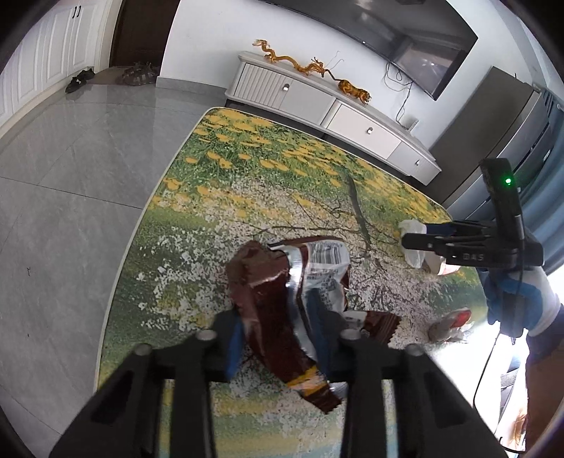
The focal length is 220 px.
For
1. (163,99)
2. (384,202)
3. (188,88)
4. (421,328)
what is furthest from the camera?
(188,88)

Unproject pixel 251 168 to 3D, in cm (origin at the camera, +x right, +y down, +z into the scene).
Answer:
(-2.8, -7.0, 21.1)

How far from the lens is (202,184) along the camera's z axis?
17.3 centimetres

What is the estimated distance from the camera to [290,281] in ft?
0.375

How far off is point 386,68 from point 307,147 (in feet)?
5.118

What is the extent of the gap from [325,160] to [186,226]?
0.716 ft

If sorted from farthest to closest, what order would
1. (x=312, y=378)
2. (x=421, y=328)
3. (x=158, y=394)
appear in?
1. (x=421, y=328)
2. (x=312, y=378)
3. (x=158, y=394)

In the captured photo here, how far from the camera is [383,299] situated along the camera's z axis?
0.179 metres

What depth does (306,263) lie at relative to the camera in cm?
12.6

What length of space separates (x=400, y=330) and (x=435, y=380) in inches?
5.56

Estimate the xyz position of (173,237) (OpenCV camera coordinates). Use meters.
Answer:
(-0.072, 0.000, 0.135)

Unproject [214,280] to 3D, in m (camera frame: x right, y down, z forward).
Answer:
(-0.041, 0.027, 0.131)

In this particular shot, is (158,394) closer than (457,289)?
Yes

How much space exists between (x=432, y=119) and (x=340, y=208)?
6.659 ft

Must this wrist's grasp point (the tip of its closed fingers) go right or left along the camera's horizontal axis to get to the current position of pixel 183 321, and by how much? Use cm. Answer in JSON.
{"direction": "left", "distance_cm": 5.4}

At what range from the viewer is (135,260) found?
115 mm

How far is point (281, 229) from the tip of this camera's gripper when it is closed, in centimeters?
6.3

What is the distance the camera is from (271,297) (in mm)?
105

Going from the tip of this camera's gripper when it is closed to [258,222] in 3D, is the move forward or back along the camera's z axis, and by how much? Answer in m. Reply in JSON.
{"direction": "forward", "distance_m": 0.043}

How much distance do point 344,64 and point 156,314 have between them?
5.535ft

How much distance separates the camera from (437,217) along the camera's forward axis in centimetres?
37.8

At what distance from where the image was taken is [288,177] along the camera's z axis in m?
0.227

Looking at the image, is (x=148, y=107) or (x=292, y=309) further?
(x=148, y=107)

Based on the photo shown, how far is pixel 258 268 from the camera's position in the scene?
109 millimetres

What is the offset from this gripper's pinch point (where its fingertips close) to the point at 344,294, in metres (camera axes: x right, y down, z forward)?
(0.045, 0.004, 0.008)

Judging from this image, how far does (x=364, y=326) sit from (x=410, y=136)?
1.862 meters

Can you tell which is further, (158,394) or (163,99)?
(163,99)
